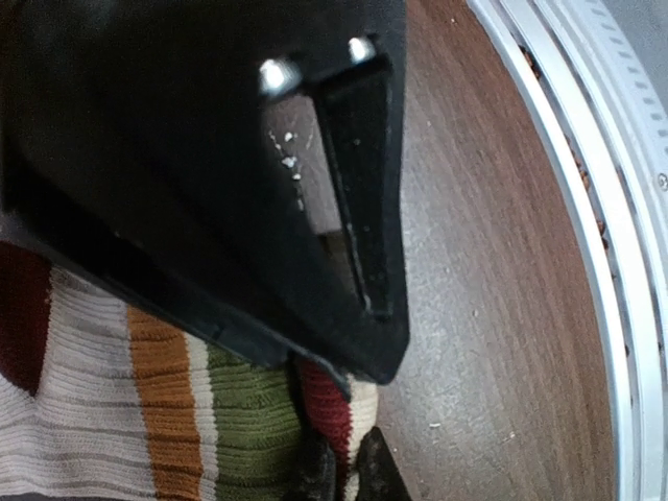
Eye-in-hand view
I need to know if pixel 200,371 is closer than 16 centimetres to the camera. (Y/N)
Y.
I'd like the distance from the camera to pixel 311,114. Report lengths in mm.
112 millimetres.
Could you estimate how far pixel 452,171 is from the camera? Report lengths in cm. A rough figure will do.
12 centimetres.
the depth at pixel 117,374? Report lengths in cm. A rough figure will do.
9 centimetres.
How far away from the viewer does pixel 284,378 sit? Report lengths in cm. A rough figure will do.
9 centimetres.
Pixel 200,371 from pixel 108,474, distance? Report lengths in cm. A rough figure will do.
5 centimetres.
